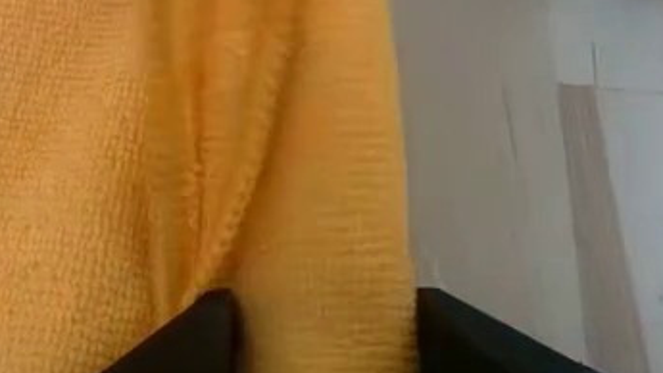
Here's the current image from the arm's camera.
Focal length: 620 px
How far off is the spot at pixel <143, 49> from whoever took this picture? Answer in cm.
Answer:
around 12 cm
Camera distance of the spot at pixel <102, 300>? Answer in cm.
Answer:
around 10 cm
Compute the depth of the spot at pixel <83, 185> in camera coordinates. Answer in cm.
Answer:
around 11 cm
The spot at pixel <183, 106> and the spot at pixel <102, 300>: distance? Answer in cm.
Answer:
around 4 cm
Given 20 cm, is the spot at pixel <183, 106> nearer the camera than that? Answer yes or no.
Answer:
yes
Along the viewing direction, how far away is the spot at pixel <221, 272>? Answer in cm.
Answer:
around 11 cm
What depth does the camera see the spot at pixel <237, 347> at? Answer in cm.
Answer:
around 10 cm
